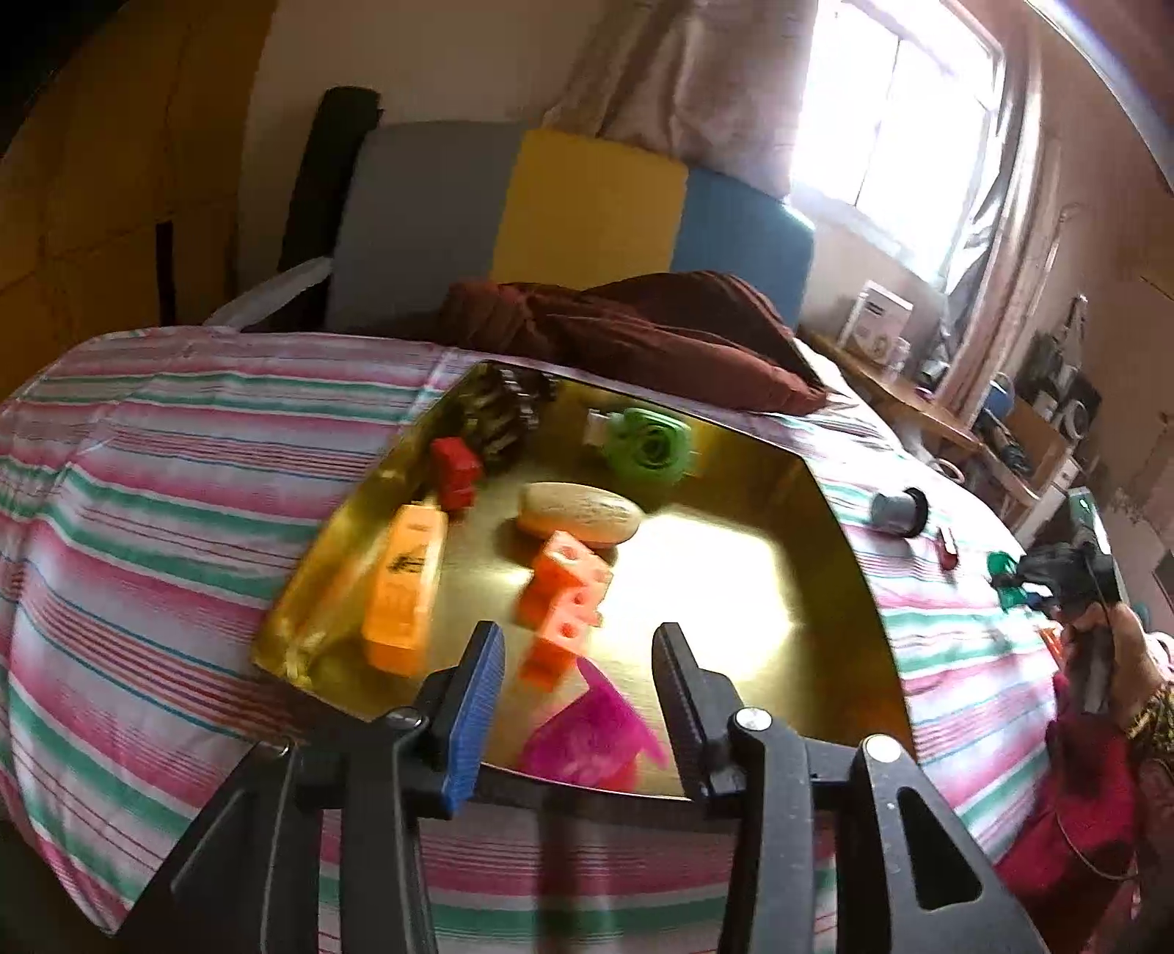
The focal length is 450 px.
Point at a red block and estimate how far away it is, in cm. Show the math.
Pixel: (455, 470)
Edges: (452, 436), (464, 508)
Size in the image = √((464 - 452)² + (508 - 436)²) = 73 px
True size ≈ 4.2 cm
Distance from the camera = focal length · true size / size in the image = 450 · 4.2 / 73 = 25.9 cm
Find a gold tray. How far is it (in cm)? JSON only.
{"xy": [844, 557], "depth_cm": 25.1}
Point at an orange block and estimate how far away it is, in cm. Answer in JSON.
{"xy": [406, 580], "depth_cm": 17.2}
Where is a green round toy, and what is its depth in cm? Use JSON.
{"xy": [649, 440], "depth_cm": 31.2}
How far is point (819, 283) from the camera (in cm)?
118.4
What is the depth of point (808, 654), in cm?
24.5
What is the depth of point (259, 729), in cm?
14.0
